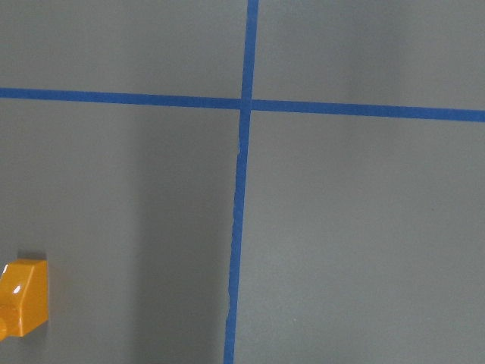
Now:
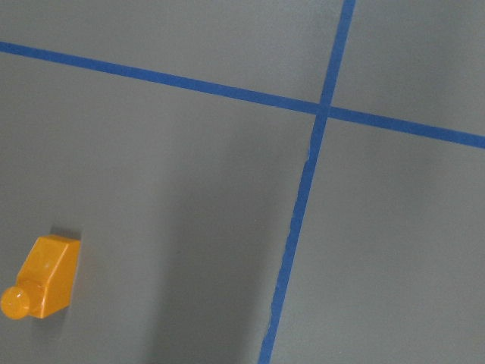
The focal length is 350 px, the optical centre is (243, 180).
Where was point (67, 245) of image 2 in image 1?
[33, 266]
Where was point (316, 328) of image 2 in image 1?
[271, 302]
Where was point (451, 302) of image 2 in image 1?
[385, 260]
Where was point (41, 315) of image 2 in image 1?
[21, 334]
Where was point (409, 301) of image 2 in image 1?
[348, 265]
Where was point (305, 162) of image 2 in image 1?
[238, 155]
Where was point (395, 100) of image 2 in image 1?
[309, 85]
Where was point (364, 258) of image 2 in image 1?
[303, 233]
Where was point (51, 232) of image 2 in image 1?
[17, 257]
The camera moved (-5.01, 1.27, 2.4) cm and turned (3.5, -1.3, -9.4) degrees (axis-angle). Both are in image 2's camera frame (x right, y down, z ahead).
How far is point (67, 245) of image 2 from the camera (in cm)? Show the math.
Same point in image 1: (33, 266)
Lens distortion: small
With the camera's turn undone = (33, 266) rotated by (-3.5, 1.3, 9.4) degrees = (28, 252)
Parallax in x = 28 - 67 = -39 px
Pixels from centre = 28 - 243 = -215 px
Depth = (focal length * move right - pixels from centre * move ahead) / parallax = (350 * (-5.01) - (-215) * 2.4) / (-39) = (-1753.5 - (-516)) / (-39) = -1237.5 / (-39) = 31.7 cm
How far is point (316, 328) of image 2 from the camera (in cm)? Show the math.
Same point in image 1: (271, 302)
Lens distortion: small
With the camera's turn undone = (271, 302) rotated by (-3.5, 1.3, 9.4) degrees = (257, 330)
Parallax in x = 257 - 316 = -59 px
Pixels from centre = 257 - 243 = 14 px
Depth = (focal length * move right - pixels from centre * move ahead) / parallax = (350 * (-5.01) - 14 * 2.4) / (-59) = (-1753.5 - 33.6) / (-59) = -1787.1 / (-59) = 30.3 cm
